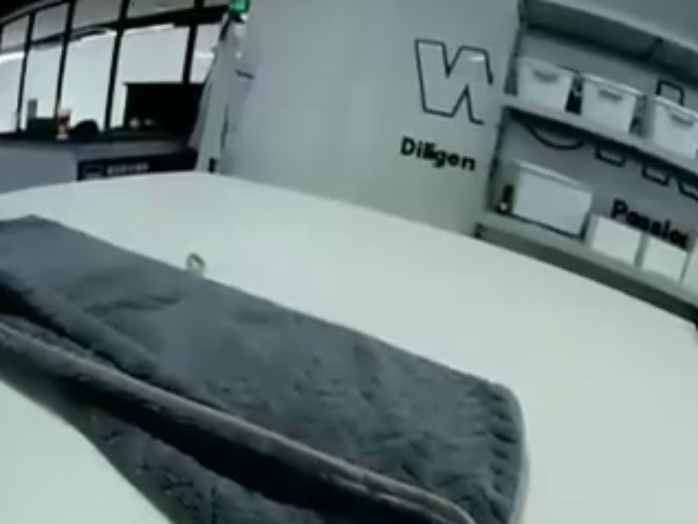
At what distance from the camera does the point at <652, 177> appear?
2.25m from the camera.

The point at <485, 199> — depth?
The camera is 2.57m from the point at <485, 199>.

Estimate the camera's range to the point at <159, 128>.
Around 3.51m.

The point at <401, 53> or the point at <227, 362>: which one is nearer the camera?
The point at <227, 362>.

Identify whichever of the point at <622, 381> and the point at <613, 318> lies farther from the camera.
The point at <613, 318> is farther.

